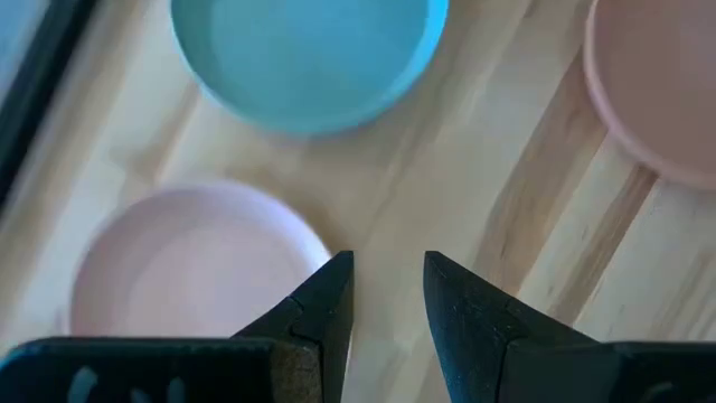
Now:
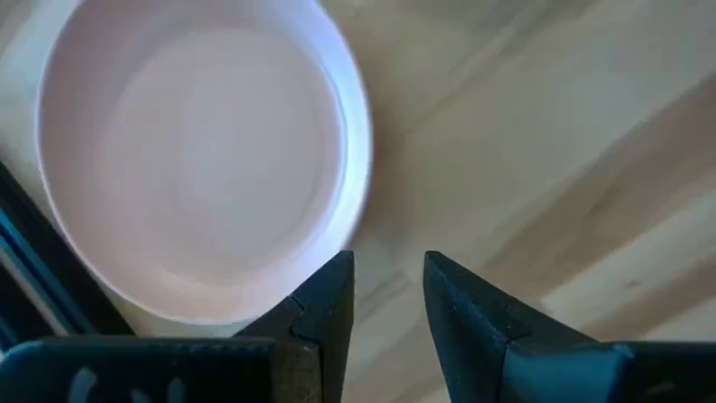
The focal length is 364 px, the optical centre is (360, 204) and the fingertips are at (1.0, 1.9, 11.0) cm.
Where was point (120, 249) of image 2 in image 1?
out of view
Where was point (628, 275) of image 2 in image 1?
[546, 284]
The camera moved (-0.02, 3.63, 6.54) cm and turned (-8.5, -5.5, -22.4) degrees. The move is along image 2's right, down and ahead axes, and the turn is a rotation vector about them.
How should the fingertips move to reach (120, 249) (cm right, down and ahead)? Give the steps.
Match in image 1: out of view, so can't triangulate
Depth by eye ≈ 22.3 cm
Right of the camera ≈ -14.9 cm
Down from the camera ≈ 2.8 cm
Offset = (right, down, depth) - fingertips = (-14.9, 2.8, 22.3) - (1.0, 1.9, 11.0) = (-15.9, 0.9, 11.3) cm
Between the fingers? no
